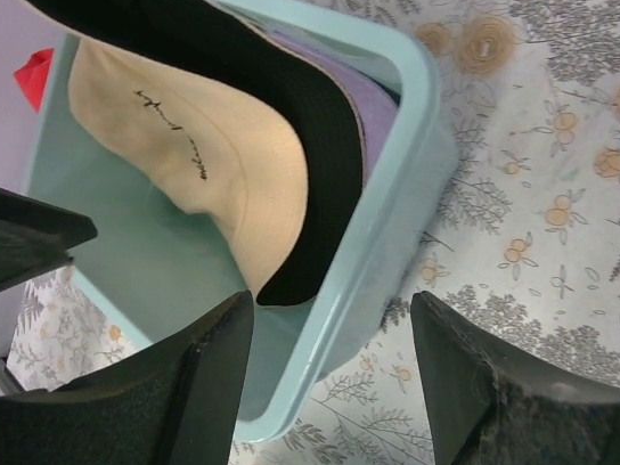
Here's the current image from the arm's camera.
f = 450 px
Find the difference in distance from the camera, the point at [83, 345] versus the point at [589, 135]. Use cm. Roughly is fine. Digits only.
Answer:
31
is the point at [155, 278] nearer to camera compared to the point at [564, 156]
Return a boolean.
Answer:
false
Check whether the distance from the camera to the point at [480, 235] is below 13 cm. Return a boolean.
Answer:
false
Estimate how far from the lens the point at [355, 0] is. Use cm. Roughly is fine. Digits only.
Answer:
36
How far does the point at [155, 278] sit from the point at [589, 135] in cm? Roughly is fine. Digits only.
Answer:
32
